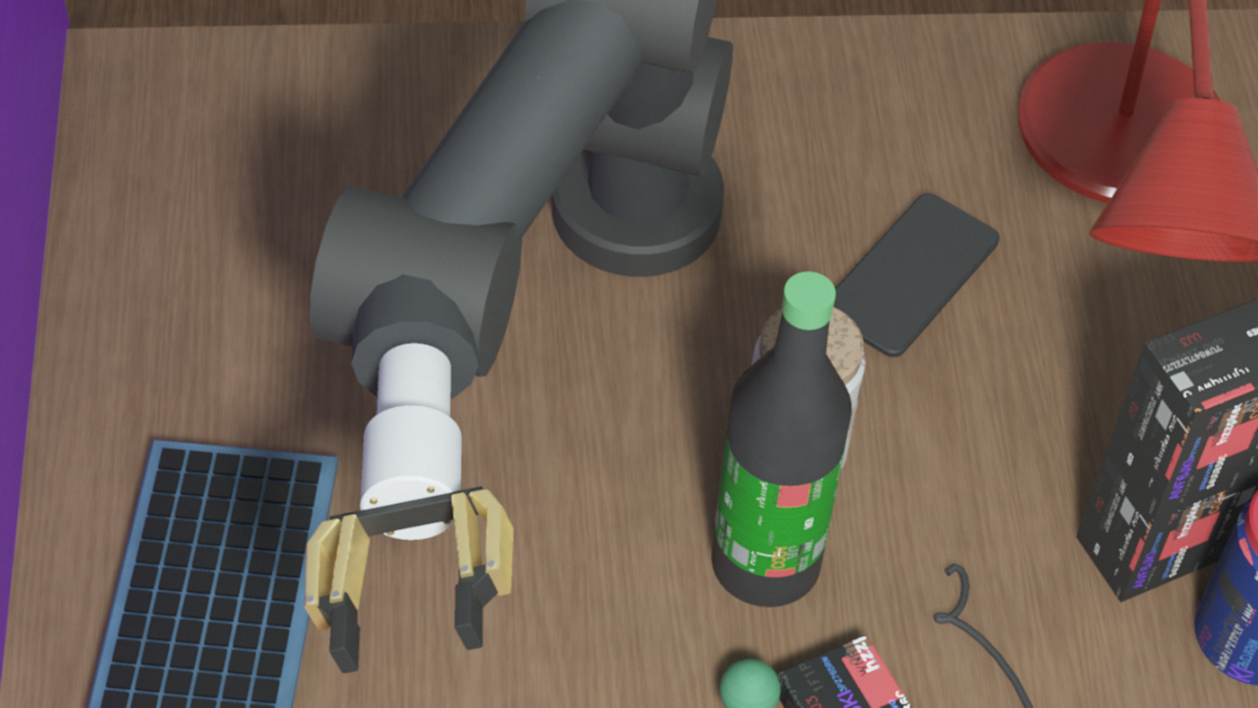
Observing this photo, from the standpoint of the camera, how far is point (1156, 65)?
1.95 meters

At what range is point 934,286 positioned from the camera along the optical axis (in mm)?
1818

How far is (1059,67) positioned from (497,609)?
0.66 metres

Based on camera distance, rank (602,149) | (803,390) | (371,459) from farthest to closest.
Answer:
(602,149) → (803,390) → (371,459)

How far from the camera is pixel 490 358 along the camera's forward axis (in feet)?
4.99

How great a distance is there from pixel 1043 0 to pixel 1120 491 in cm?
178.1

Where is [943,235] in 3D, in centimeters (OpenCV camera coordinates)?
(23.7, -8.9, 184.6)

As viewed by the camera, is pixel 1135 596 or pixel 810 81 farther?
pixel 810 81

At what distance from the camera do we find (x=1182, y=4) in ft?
10.80

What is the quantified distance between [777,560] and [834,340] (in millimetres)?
151

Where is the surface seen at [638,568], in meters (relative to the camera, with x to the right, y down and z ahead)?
(0.006, 0.147, 1.672)

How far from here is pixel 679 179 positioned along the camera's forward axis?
5.871 feet

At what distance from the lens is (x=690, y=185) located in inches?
72.08

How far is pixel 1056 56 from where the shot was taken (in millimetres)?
1949

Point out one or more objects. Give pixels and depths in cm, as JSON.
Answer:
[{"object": "bottle", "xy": [783, 456], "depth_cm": 151.1}]

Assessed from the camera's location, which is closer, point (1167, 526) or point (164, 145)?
point (1167, 526)

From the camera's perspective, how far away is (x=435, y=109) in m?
1.91

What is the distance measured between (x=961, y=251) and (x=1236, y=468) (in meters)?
0.33
